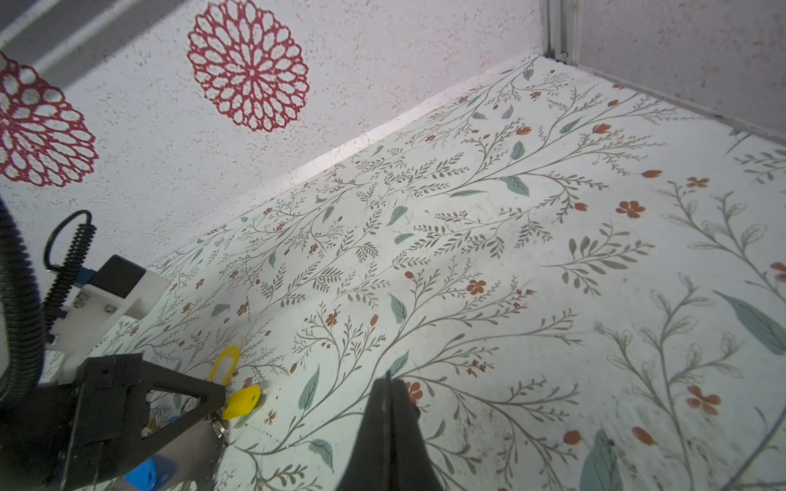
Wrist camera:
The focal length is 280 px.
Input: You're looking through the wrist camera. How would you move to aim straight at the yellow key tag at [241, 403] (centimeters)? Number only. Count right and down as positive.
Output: [-12.9, +14.2]
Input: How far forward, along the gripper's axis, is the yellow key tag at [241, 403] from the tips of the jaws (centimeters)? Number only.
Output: 9.4
